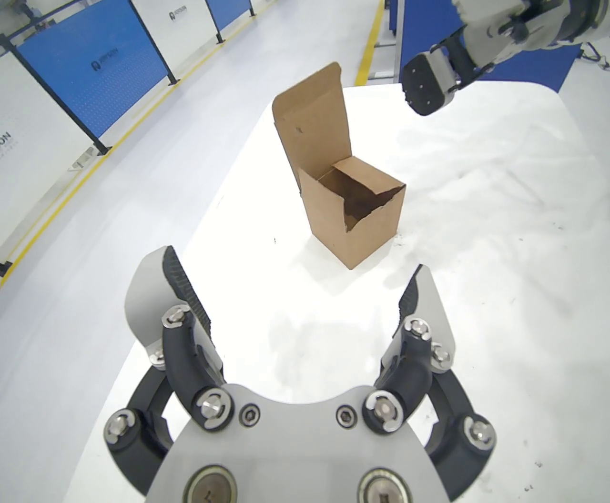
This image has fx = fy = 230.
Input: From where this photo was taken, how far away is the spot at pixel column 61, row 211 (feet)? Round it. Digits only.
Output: 6
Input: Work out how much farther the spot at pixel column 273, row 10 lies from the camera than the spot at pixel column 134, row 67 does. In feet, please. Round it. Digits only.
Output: 5
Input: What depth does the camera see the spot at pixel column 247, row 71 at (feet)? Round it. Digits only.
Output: 8
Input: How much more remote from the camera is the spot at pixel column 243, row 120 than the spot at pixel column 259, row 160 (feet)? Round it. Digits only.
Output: 5
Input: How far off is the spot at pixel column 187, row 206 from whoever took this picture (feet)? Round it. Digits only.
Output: 5
